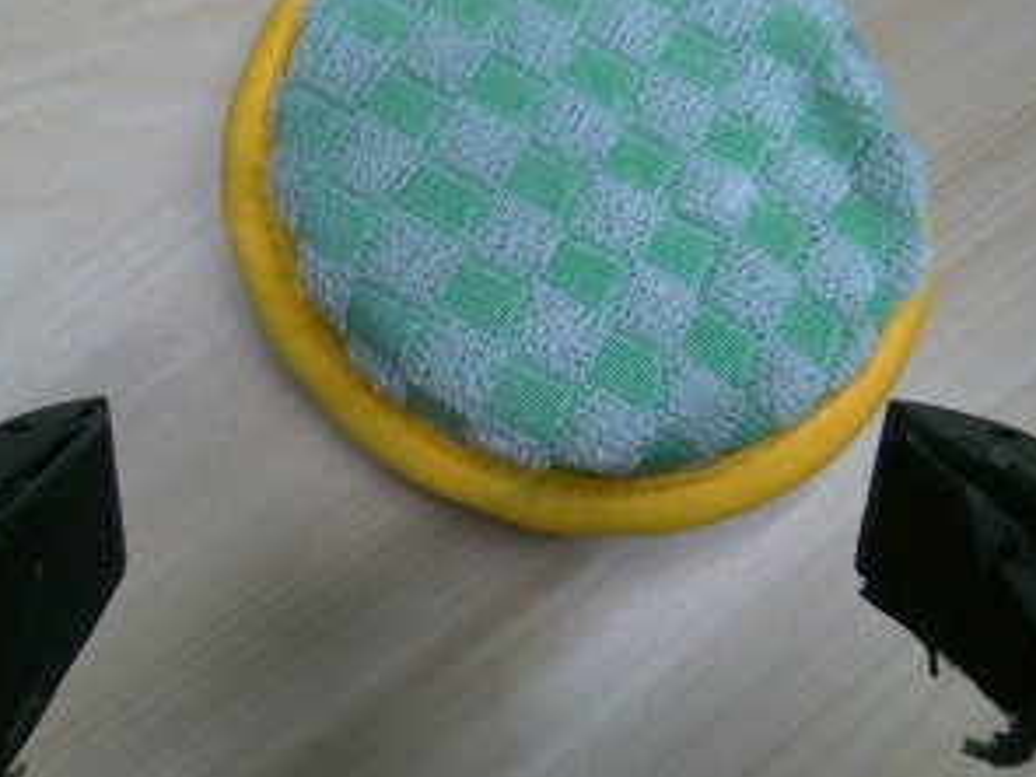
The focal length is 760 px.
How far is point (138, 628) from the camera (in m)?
0.125
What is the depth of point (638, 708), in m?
0.132
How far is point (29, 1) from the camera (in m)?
0.142
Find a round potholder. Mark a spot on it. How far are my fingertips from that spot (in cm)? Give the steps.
Where the fingertips would meet: pixel (485, 435), depth: about 11.4 cm
Round potholder: pixel (575, 183), depth: about 11.8 cm
Ahead = object depth - fingertip depth = 11.8 - 11.4 = 0.4 cm
Right of the fingertips: about 1.5 cm
Down from the fingertips: about -3.9 cm
Straight-line distance = sqrt(ahead^2 + right^2 + down^2) = sqrt(0.4^2 + 1.5^2 + (-3.9)^2) = 4.2 cm
